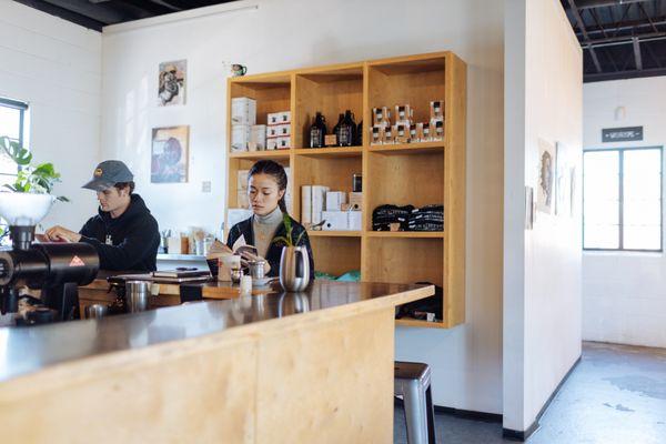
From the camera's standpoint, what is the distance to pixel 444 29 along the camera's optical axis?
15.5ft

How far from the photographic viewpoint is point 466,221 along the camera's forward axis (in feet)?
15.0

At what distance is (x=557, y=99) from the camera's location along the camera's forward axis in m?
5.27

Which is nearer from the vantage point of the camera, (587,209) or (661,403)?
(661,403)

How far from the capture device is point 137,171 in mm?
6219

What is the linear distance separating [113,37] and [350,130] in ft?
10.2

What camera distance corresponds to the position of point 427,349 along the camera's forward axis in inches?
185

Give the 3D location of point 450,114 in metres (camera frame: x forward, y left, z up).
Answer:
(4.26, -0.75, 0.68)

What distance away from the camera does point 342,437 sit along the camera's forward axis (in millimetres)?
2211

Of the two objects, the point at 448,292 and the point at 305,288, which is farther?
the point at 448,292

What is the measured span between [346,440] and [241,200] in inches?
121

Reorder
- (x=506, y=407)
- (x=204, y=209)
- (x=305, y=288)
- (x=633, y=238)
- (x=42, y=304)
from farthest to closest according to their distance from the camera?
(x=633, y=238)
(x=204, y=209)
(x=506, y=407)
(x=305, y=288)
(x=42, y=304)

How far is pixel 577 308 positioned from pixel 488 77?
2.97 metres

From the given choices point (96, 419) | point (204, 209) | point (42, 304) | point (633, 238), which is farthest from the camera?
point (633, 238)

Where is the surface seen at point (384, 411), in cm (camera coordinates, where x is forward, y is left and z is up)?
(253, -20, -72)

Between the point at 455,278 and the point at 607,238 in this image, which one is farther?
the point at 607,238

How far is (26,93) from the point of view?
5.96m

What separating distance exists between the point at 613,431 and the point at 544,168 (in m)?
1.81

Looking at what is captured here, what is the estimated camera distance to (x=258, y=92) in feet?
17.4

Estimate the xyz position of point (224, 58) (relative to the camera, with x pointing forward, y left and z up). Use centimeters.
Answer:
(573, 93, 141)

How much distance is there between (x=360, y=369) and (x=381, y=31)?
327cm

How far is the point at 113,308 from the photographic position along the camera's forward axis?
8.65ft

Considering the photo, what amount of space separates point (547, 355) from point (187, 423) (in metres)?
3.91
